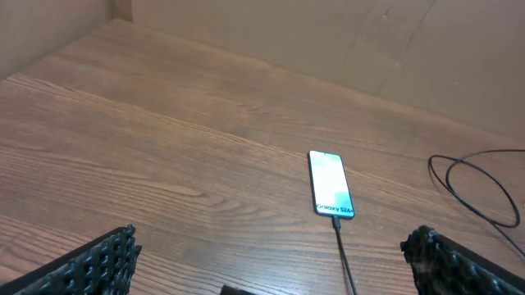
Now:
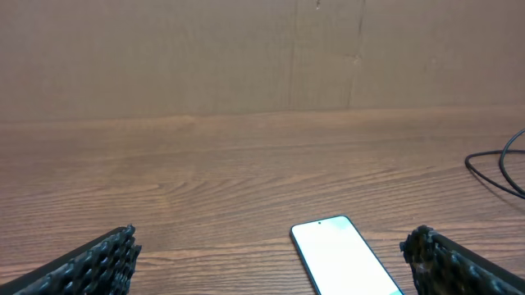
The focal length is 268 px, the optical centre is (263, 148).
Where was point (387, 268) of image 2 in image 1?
[348, 185]
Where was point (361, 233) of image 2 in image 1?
[344, 166]
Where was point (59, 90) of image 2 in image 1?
[187, 16]
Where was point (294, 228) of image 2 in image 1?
[311, 151]
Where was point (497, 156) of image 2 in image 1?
[452, 162]
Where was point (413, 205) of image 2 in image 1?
[380, 166]
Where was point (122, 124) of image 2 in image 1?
[220, 53]
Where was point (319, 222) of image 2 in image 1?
[325, 154]
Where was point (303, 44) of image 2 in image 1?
[363, 39]
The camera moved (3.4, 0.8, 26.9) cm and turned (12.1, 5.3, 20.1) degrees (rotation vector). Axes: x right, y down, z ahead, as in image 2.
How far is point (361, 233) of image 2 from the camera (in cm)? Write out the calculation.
Same point in image 1: (344, 166)
Lens distortion: small
With the camera's turn undone = (344, 166) rotated by (-12.1, -5.3, -20.1) degrees = (331, 197)
Parallax in y = 197 − 233 = -36 px
Pixels from centre = 197 − 148 = 49 px
Depth = (focal length × move down − pixels from centre × move ahead) ÷ parallax = (268 × 0.8 − 49 × 26.9) ÷ (-36) = (214.4 − 1318.1) ÷ (-36) = -1103.7 ÷ (-36) = 30.7 cm
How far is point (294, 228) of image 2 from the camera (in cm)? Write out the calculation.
Same point in image 1: (311, 151)
Lens distortion: small
With the camera's turn undone = (311, 151) rotated by (-12.1, -5.3, -20.1) degrees = (295, 194)
Parallax in y = 194 − 228 = -34 px
Pixels from centre = 194 − 148 = 46 px
Depth = (focal length × move down − pixels from centre × move ahead) ÷ parallax = (268 × 0.8 − 46 × 26.9) ÷ (-34) = (214.4 − 1237.4) ÷ (-34) = -1023 ÷ (-34) = 30.1 cm
